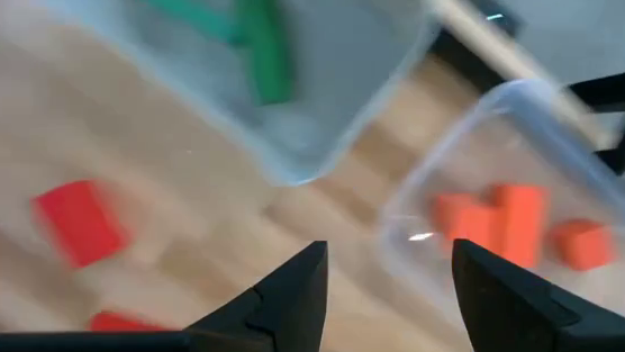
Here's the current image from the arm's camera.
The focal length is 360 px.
The distance from the red block located at (79, 218) to the orange-red block located at (581, 236) is 381 mm.
The real-world length of the red block located at (79, 218) comes to approximately 59 mm.
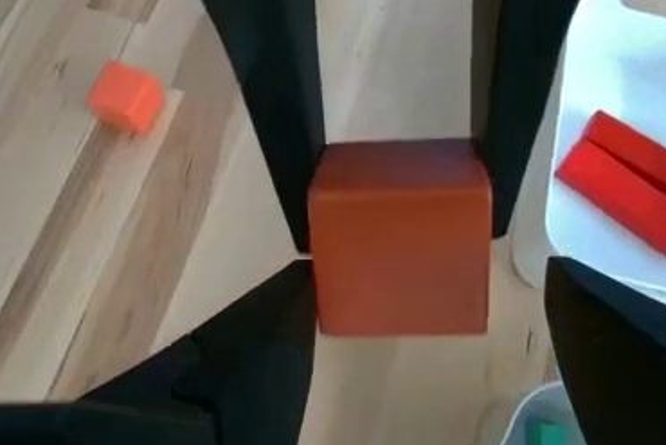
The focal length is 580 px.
The distance from the crimson red block located at (634, 204) to the orange-red block located at (398, 195) is 323 mm.
